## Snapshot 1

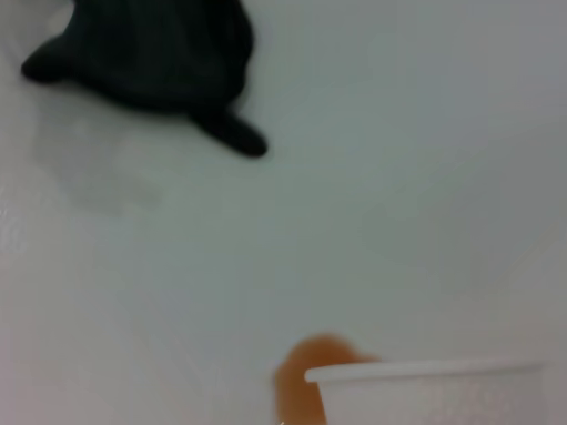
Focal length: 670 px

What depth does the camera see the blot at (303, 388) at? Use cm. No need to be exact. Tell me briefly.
25 centimetres.
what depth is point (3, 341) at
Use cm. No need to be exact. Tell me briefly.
I'd estimate 26 centimetres.
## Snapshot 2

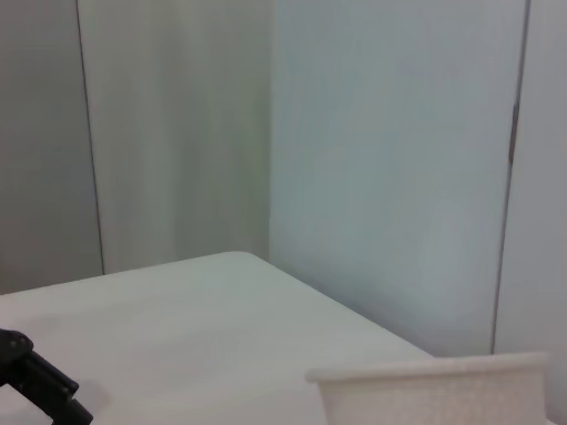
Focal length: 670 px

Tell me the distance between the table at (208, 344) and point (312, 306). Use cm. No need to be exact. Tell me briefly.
Straight line: 14 centimetres.
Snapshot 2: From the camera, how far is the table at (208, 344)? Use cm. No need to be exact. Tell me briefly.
64 centimetres.
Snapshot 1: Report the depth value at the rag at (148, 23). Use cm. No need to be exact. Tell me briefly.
That's 30 centimetres.
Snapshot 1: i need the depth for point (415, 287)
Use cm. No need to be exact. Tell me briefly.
Its depth is about 27 centimetres.
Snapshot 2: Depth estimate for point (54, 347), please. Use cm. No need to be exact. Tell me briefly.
It's about 63 centimetres away.
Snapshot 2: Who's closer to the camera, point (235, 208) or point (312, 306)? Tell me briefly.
That would be point (312, 306).
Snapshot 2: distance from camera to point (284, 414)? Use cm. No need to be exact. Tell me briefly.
It's roughly 53 centimetres from the lens.
